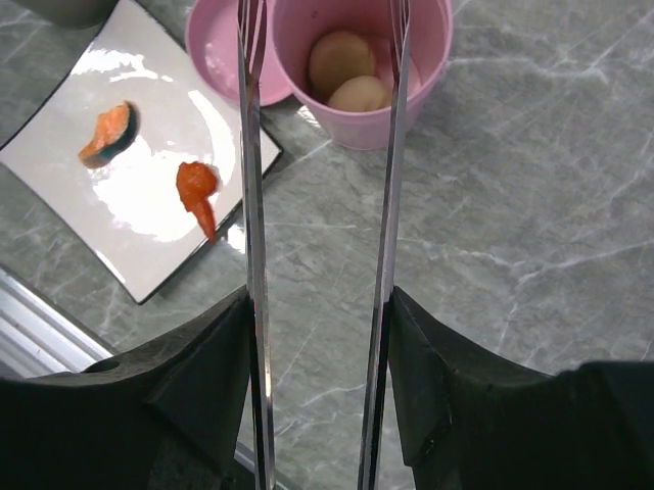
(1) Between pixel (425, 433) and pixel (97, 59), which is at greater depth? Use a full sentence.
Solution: Of pixel (425, 433) and pixel (97, 59), the one farther from the camera is pixel (97, 59).
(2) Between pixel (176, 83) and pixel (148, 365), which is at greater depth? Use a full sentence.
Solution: Of pixel (176, 83) and pixel (148, 365), the one farther from the camera is pixel (176, 83).
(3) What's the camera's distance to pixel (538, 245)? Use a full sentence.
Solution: The distance from the camera to pixel (538, 245) comes out to 0.382 m.
